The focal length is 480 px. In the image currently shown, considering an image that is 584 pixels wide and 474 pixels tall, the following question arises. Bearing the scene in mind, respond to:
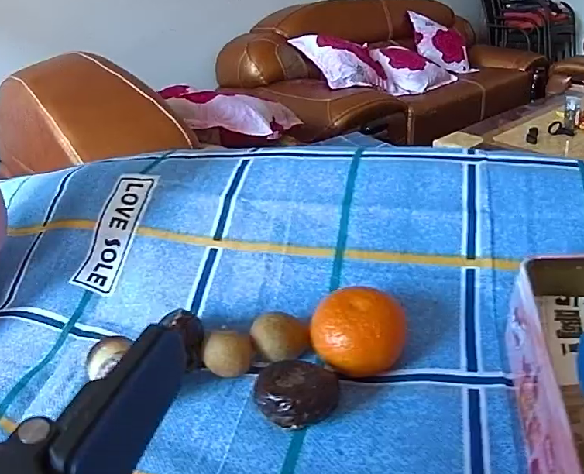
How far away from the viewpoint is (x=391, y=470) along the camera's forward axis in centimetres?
17.7

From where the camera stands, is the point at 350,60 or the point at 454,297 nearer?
the point at 454,297

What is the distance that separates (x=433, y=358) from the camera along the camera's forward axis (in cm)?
23.1

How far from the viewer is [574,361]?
0.207 metres

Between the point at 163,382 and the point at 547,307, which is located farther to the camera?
the point at 547,307

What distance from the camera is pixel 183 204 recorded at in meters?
0.322

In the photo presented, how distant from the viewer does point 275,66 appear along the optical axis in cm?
223.0

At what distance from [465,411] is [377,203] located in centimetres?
14.4

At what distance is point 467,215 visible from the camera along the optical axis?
27.8 centimetres

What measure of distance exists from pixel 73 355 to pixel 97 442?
205 mm

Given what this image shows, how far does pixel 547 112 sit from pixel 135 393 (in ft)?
6.425

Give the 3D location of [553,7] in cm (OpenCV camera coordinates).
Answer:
(209.1, -188.1, 311.5)

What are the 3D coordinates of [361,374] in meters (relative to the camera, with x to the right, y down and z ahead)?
(0.032, 0.067, 0.222)

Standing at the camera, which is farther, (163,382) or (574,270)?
(574,270)

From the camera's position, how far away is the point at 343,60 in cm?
210.7

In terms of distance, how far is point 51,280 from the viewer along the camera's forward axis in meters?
0.306

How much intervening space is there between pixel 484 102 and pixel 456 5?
1.636m

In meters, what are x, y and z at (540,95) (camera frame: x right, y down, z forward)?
(1.749, -1.000, 2.933)

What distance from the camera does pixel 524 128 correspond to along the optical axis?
153.0 cm

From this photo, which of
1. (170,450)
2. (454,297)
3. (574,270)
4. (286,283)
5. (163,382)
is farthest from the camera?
(286,283)

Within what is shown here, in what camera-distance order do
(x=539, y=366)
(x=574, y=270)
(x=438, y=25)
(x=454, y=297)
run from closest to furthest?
(x=539, y=366) < (x=574, y=270) < (x=454, y=297) < (x=438, y=25)

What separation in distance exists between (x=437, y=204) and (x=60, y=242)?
27.0 centimetres

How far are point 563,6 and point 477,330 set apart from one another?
413.5 cm
